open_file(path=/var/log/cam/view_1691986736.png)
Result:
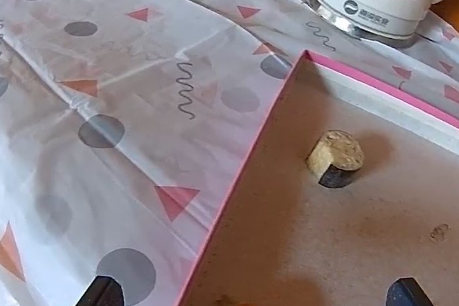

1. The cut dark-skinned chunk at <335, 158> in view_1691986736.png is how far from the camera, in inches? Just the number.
9.4
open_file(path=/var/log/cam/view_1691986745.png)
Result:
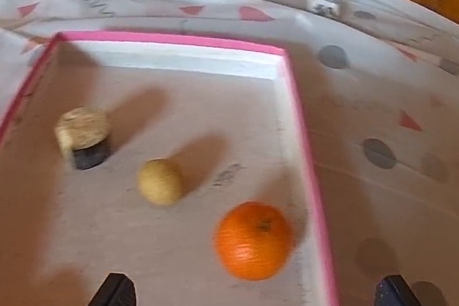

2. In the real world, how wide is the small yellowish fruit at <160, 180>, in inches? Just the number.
1.0
